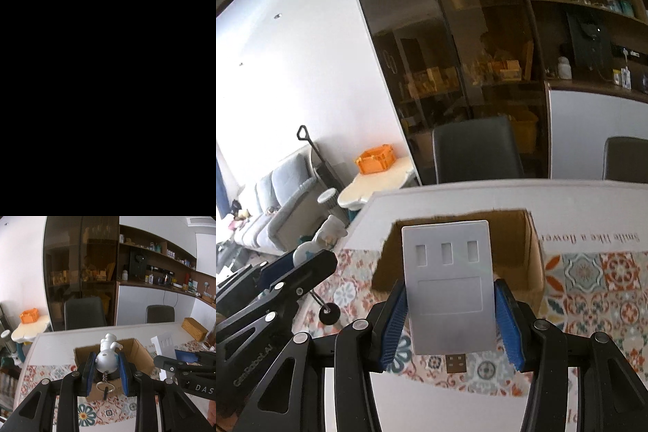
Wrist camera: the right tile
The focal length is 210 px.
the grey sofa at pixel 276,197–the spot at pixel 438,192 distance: 101.2 in.
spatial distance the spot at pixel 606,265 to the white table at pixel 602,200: 9.2 in.
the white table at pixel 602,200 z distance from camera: 18.0 in.
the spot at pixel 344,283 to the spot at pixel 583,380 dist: 22.1 in.
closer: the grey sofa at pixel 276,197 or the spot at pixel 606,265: The spot at pixel 606,265.
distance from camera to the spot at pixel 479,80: 38.1 in.
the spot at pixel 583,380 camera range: 1.7 in.
